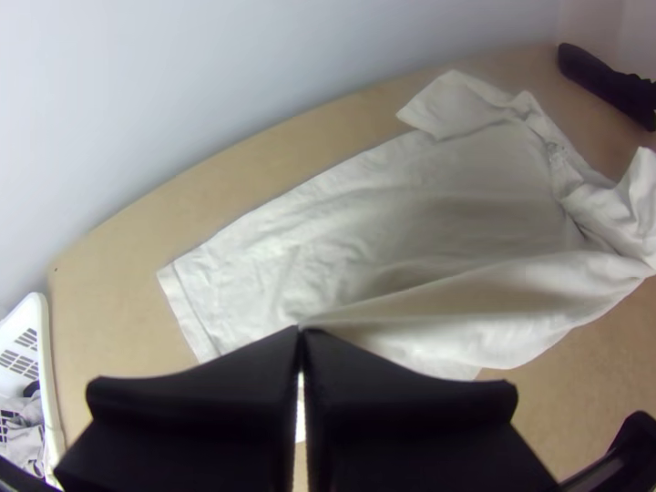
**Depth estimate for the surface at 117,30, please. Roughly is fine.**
Close to 0.28 meters.

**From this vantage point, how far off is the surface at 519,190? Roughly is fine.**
0.32 meters, roughly.

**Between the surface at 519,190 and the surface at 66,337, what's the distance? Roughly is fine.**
I'd say 0.60 meters.

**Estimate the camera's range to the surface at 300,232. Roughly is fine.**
The depth is 0.32 meters.

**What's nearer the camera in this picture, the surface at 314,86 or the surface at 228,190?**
Should be the surface at 228,190.

